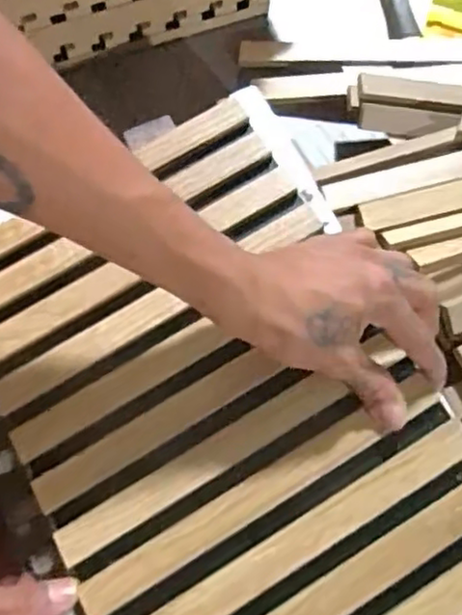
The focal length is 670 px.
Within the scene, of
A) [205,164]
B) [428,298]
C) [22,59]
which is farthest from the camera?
[205,164]

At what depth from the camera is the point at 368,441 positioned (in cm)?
40.4

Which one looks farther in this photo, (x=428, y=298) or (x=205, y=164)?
(x=205, y=164)

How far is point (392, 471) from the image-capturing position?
39.8 cm

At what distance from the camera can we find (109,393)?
0.426 meters

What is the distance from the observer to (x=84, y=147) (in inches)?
11.73

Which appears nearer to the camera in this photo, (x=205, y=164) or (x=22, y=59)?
(x=22, y=59)

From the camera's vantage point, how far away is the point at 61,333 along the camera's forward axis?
1.425 ft

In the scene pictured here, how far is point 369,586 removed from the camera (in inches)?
15.28

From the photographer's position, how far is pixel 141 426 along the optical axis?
41.8cm

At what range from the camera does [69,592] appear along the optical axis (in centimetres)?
39.6

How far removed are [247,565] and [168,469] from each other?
0.223ft

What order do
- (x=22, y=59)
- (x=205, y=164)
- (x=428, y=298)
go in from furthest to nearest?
(x=205, y=164)
(x=428, y=298)
(x=22, y=59)

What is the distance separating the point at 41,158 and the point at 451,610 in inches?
12.47

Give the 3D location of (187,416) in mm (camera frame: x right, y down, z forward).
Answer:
(-26, 64, 420)

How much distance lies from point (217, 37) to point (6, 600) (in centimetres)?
44.4

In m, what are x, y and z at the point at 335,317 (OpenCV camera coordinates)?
(0.056, 0.004, 0.357)

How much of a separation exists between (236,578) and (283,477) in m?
0.059

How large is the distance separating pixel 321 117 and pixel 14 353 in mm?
302

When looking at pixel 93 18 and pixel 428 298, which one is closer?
pixel 428 298

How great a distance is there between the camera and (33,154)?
286mm

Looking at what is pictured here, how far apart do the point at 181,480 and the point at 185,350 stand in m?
0.076

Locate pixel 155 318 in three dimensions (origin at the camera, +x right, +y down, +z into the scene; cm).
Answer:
(-4.8, 0.5, 43.0)
